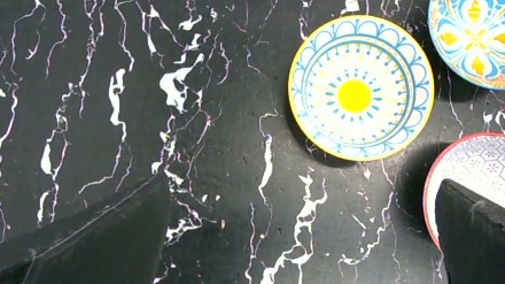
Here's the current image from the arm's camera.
For a person standing where the camera is and facing the same way, which hand, left or right, is farther from the pink-rimmed bowl at pixel 491,184?
Answer:
left
To fix the centring error on the yellow bowl at pixel 359,89, should the camera be rotated right or left?
Answer:
right
